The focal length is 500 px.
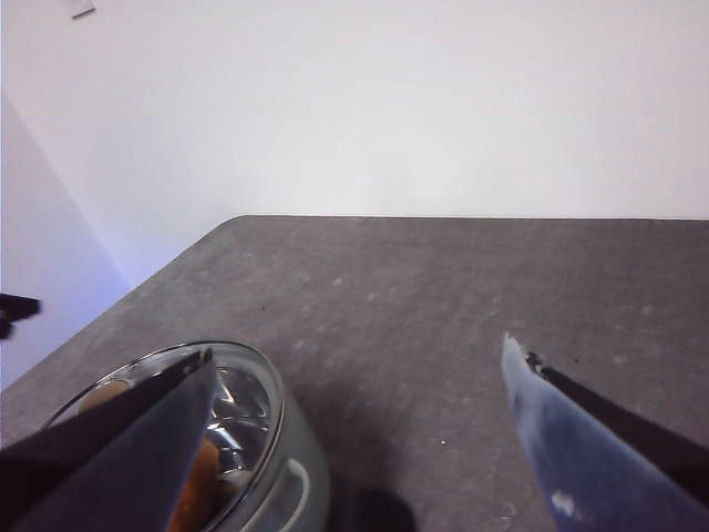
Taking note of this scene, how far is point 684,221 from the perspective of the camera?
661 mm

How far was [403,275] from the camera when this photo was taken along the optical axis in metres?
0.735

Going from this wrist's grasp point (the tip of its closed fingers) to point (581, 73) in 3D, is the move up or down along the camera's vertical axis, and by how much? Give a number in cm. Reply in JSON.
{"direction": "up", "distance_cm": 26.4}

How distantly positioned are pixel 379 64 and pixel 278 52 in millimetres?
177

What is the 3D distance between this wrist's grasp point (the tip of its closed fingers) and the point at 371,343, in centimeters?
50.1

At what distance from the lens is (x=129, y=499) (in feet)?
0.170

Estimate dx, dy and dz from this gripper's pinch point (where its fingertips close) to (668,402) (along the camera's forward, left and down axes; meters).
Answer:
(0.315, -0.273, 0.098)

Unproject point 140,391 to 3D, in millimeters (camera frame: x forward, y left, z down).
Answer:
(84, 37, 21)

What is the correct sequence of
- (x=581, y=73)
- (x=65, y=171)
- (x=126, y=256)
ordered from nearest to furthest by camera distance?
(x=581, y=73)
(x=65, y=171)
(x=126, y=256)

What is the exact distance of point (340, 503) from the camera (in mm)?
457

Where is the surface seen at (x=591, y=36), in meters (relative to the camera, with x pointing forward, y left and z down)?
(0.597, -0.270, -0.272)

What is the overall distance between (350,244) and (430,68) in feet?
1.014

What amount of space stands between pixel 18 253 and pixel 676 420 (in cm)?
137.8

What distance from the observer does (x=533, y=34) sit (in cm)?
62.6

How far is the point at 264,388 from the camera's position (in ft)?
1.418

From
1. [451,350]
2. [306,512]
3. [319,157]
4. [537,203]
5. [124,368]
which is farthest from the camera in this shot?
[319,157]

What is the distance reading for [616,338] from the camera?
52.5cm

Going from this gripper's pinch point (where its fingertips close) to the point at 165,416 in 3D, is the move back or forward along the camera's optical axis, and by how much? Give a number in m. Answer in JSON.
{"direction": "back", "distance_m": 0.051}

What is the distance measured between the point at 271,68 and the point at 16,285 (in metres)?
0.895

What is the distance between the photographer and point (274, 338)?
2.269 feet

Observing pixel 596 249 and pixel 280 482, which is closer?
pixel 280 482

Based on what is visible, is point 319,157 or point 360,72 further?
point 319,157

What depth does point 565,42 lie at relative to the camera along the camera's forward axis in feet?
2.015

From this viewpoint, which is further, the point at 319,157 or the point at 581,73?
the point at 319,157

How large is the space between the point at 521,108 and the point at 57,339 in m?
1.275

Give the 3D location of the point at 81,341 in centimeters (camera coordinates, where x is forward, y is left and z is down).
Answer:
(82.8, 46.4, 12.8)

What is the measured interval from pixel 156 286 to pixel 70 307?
1.894 feet
